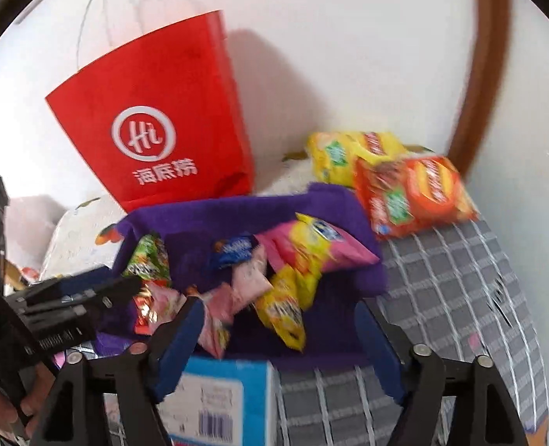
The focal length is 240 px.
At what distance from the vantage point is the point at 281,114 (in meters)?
0.382

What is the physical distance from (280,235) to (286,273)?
0.045 meters

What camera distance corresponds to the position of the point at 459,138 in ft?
1.319

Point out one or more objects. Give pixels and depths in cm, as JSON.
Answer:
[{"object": "light blue cardboard box", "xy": [228, 405], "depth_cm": 15.1}, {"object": "grid-patterned grey quilt", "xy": [450, 284], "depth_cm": 24.0}]

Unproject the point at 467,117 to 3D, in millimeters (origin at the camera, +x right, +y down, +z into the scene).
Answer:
(410, -236, 354)

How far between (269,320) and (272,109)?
1.070 ft

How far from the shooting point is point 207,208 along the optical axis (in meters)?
0.327

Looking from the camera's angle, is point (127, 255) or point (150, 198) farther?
point (150, 198)

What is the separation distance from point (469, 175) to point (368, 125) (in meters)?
0.300

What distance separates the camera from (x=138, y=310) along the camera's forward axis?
0.803ft

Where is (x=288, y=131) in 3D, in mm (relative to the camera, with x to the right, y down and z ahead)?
(24, -164, 409)

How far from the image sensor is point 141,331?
9.49 inches

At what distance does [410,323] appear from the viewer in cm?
22.1

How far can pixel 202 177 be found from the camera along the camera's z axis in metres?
0.314

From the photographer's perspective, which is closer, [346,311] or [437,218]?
[346,311]

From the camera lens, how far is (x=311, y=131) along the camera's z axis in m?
0.413

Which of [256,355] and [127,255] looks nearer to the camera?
[256,355]

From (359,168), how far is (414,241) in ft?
0.409
